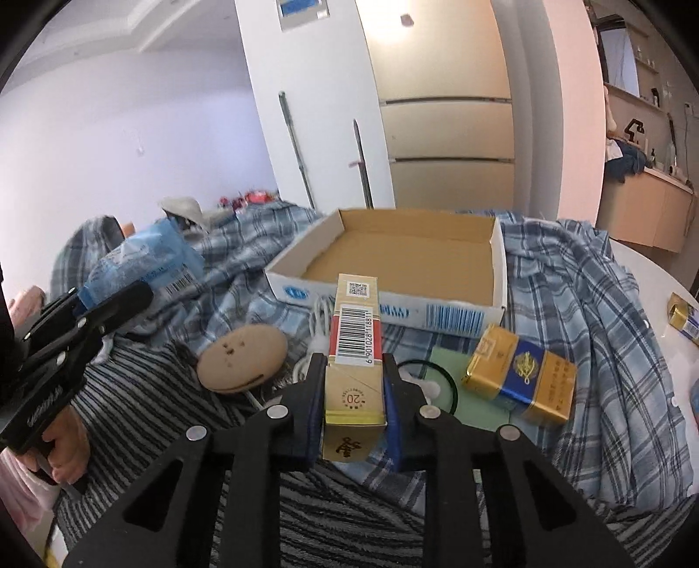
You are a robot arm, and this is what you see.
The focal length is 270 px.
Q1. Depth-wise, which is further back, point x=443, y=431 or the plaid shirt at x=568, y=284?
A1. the plaid shirt at x=568, y=284

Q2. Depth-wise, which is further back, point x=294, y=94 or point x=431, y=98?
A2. point x=294, y=94

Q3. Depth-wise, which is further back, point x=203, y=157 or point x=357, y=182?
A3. point x=203, y=157

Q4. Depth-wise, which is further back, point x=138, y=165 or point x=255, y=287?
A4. point x=138, y=165

